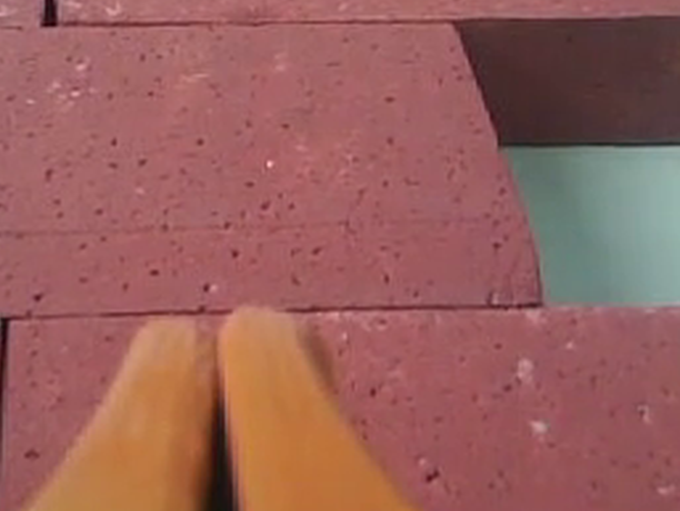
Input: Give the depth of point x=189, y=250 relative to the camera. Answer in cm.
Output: 31.5 centimetres
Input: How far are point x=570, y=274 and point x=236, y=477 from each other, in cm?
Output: 31.1 centimetres
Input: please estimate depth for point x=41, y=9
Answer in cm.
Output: 38.9 centimetres
